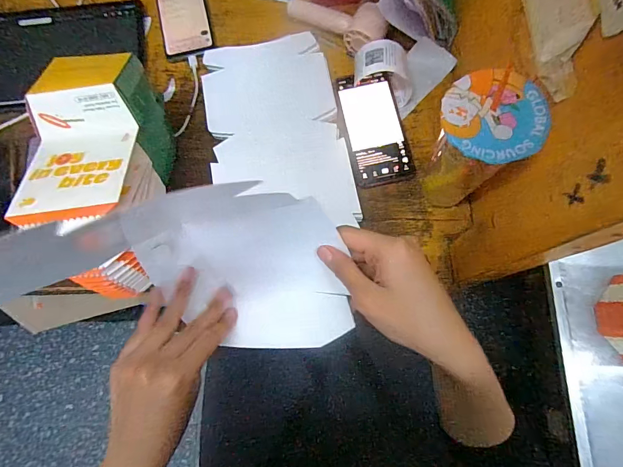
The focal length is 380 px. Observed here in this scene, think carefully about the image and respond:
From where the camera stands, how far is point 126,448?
0.918ft

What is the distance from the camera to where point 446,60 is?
1.700 feet

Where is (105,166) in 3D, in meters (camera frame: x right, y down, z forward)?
(-0.206, -0.067, 0.376)

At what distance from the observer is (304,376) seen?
0.399 meters

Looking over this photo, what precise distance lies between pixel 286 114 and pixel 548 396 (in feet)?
1.600

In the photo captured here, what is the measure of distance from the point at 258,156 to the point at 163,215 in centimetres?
21.6

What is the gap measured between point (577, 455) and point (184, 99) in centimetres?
67.3

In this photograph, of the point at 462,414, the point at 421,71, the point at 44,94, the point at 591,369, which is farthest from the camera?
the point at 421,71

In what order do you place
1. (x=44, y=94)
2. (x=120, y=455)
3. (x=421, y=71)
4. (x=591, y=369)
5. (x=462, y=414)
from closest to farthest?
1. (x=120, y=455)
2. (x=462, y=414)
3. (x=44, y=94)
4. (x=591, y=369)
5. (x=421, y=71)

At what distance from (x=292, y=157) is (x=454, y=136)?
0.768ft

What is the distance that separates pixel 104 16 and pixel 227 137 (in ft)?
0.973

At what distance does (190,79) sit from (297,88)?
161 mm

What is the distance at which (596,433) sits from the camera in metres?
0.431

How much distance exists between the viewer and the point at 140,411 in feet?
0.891

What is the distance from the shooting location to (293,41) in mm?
553

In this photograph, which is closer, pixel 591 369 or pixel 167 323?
pixel 167 323

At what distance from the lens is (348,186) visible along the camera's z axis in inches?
19.33

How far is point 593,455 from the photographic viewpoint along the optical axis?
42.4 cm

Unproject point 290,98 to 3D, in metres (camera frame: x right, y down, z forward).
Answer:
(-0.029, -0.189, 0.527)

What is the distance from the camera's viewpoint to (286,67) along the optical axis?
1.768 feet

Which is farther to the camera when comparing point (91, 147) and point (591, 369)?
point (591, 369)

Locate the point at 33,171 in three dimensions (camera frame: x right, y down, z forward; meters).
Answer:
(-0.281, -0.063, 0.381)

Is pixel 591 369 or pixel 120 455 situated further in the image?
pixel 591 369
